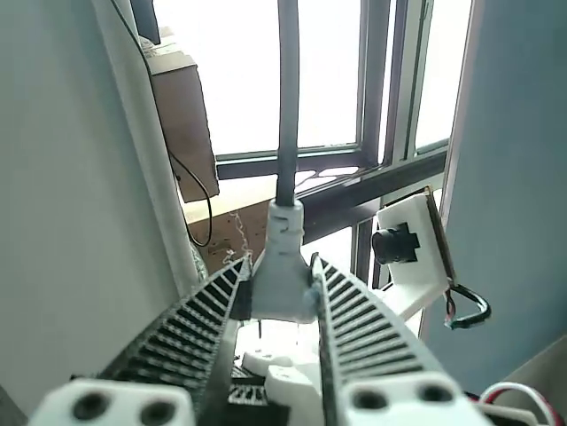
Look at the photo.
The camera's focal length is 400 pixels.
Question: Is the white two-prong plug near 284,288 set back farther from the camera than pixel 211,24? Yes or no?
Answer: no

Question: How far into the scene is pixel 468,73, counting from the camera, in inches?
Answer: around 22 inches

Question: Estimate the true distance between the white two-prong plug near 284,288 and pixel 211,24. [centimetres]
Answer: around 68 centimetres

